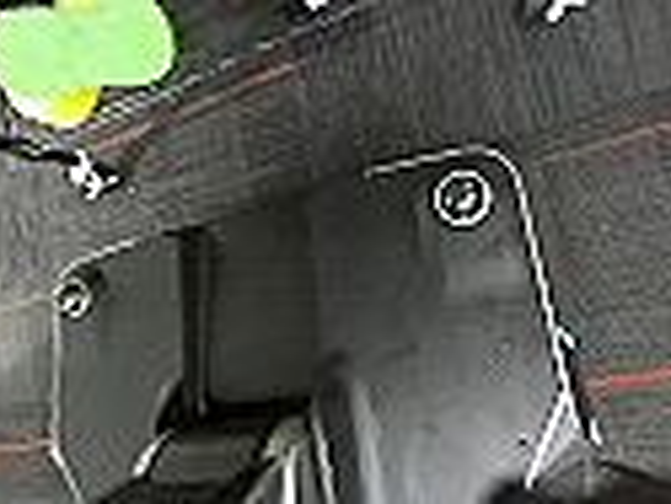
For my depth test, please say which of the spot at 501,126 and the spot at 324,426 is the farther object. The spot at 501,126
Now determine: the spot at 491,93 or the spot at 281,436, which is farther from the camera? The spot at 491,93
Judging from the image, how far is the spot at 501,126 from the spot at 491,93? Approx. 2.1 inches
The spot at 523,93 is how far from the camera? Approx. 27.3 inches
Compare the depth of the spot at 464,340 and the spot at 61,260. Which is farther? The spot at 61,260
